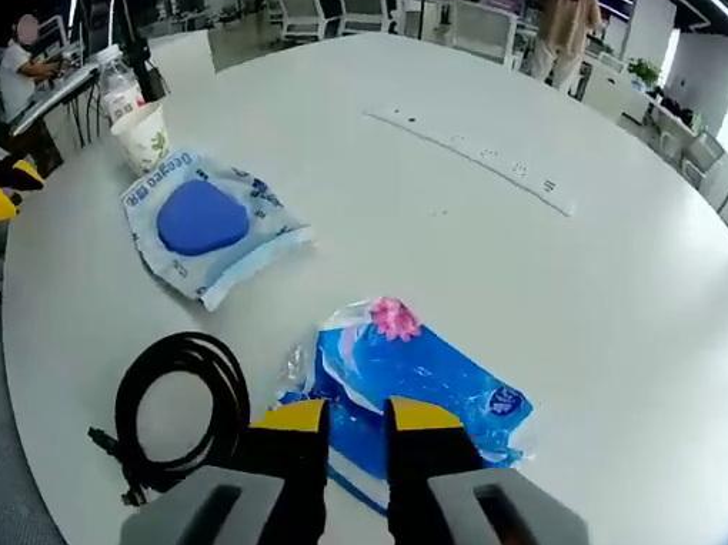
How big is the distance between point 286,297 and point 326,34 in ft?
10.140

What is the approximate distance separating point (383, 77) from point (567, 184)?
1.228 ft

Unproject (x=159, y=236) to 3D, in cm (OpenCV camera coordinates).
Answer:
(-18.6, -3.2, 22.8)

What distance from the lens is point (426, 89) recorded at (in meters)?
0.452

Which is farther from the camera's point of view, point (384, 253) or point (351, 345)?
point (384, 253)

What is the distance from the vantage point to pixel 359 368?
0.167m

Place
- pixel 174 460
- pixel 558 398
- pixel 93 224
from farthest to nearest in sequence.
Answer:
pixel 93 224 → pixel 558 398 → pixel 174 460

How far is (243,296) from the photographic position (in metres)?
0.206

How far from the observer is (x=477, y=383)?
0.169 metres

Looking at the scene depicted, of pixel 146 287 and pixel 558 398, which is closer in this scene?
pixel 558 398

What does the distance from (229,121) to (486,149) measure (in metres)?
0.355

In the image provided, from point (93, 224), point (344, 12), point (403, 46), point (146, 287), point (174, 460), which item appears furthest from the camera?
point (344, 12)

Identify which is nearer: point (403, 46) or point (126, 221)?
point (126, 221)

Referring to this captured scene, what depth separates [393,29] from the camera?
2.150 m

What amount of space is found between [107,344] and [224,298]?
11.3 centimetres

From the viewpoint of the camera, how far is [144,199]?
0.823 ft

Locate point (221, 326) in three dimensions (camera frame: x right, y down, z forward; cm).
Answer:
(-9.8, 3.8, 19.1)

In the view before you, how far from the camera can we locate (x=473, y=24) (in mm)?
1447

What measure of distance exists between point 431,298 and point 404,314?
0.094 ft

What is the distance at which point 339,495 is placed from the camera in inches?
5.30

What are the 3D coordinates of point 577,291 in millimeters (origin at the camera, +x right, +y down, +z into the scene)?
(190, 18, 220)

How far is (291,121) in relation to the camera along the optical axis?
358 mm

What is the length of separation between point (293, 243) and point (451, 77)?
537mm
